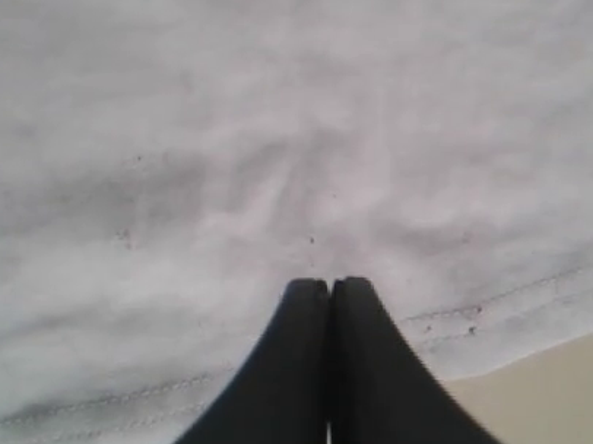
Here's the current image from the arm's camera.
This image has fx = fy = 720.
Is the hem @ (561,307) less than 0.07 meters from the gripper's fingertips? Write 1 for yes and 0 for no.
0
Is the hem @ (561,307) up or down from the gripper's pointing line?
down
